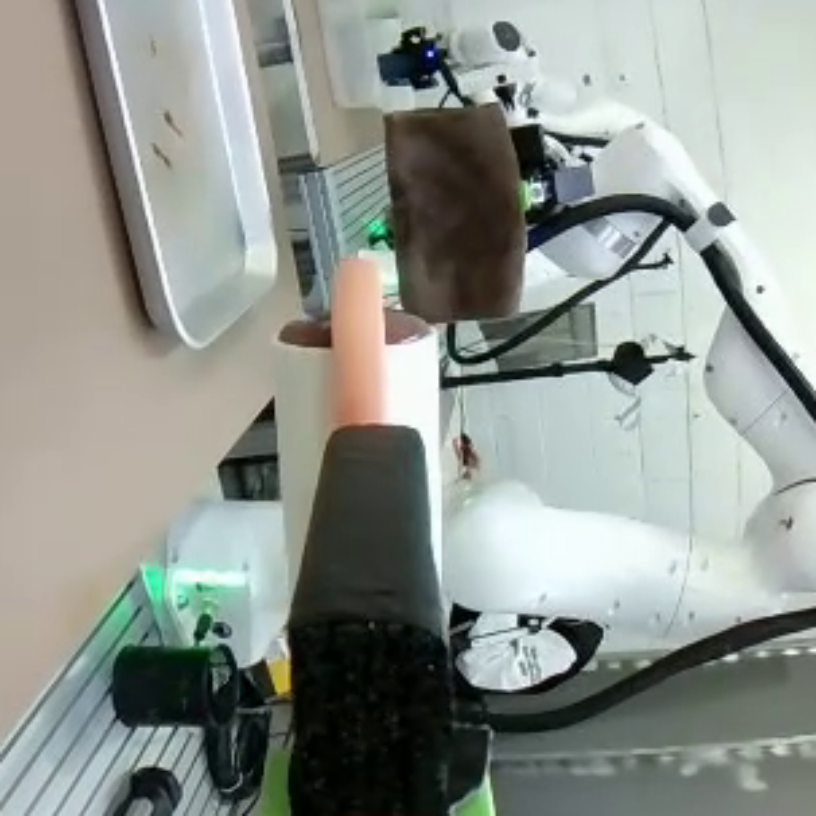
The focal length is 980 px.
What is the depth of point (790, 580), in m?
0.845
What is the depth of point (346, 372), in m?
0.190
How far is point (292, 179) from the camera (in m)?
1.966
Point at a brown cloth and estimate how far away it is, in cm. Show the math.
Position in the image: (448, 157)
Edge pixels: (448, 111), (467, 317)
Size in pixels = √((467 − 448)² + (317 − 111)²) = 207 px
Actual size ≈ 16.0 cm
Distance from the camera = focal length × actual size ÷ size in pixels = 980 × 16.0 ÷ 207 = 75.7 cm
